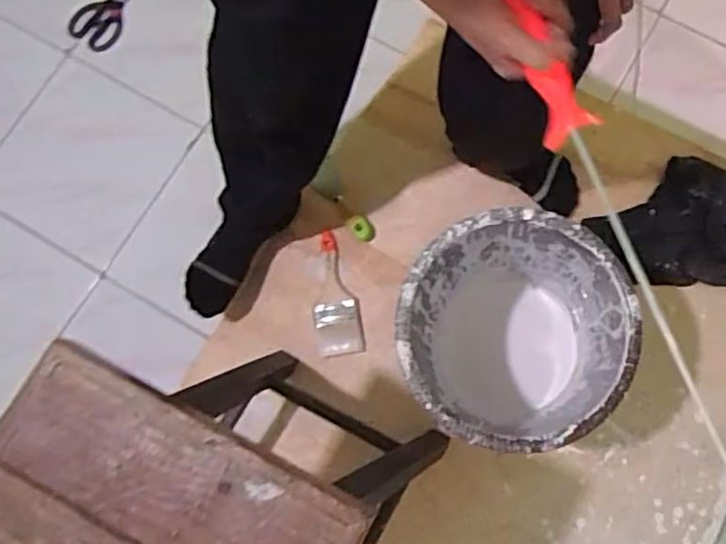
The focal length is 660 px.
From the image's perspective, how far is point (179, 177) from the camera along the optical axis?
126.1 centimetres

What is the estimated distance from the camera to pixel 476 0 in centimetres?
48.2

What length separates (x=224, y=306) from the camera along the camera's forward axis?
1.11 metres

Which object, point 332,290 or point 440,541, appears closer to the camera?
point 440,541

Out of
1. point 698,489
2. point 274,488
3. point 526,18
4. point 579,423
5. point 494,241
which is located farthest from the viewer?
point 698,489

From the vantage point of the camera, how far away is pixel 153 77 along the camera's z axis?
1287 millimetres

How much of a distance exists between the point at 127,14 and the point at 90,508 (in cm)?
100.5

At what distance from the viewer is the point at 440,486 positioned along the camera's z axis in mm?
1037

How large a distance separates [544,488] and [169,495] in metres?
0.65

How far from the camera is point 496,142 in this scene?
41.61 inches

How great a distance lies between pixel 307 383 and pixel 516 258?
1.328ft

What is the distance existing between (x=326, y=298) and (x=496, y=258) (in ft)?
1.03

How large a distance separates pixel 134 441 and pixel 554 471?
0.68 metres

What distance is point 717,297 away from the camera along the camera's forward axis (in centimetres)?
100.1

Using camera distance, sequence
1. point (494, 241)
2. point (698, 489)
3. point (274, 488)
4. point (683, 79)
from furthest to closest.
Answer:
point (683, 79), point (698, 489), point (494, 241), point (274, 488)

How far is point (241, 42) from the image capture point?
2.376 feet

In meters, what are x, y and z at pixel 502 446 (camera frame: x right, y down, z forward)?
(0.162, 0.198, 0.737)

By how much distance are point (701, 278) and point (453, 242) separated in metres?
0.50

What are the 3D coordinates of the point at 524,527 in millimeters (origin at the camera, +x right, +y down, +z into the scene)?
(255, 396, 1001)

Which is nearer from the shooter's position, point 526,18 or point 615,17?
point 526,18

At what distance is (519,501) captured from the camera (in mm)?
1016

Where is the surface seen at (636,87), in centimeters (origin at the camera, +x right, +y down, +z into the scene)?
(48.5, -32.8, 109.4)

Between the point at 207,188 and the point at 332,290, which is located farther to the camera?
the point at 207,188
